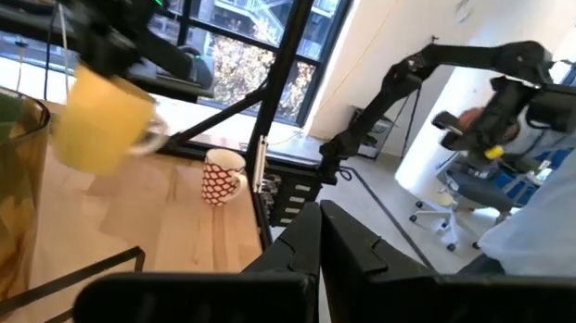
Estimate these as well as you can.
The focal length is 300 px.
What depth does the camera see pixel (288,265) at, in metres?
About 0.06 m
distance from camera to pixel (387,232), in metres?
About 2.49 m
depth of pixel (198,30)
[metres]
About 3.12 m
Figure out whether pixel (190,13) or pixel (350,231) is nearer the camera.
Pixel (350,231)
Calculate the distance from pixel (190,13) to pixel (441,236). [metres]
About 3.29 m
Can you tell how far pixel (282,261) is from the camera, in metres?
About 0.06 m
